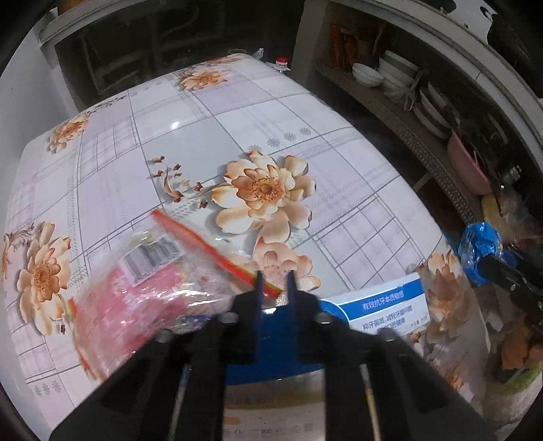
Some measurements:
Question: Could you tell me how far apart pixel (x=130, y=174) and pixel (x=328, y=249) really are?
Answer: 21.5 centimetres.

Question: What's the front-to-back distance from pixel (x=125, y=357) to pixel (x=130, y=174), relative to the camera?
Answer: 7.0 centimetres.

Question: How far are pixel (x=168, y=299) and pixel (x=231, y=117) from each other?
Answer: 22.0 centimetres.

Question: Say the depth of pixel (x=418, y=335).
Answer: 14.9 centimetres.

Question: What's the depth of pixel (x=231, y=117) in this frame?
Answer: 23.6 centimetres.

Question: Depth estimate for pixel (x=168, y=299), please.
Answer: 14.0 centimetres.

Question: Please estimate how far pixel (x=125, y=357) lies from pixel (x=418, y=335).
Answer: 26.5 centimetres.

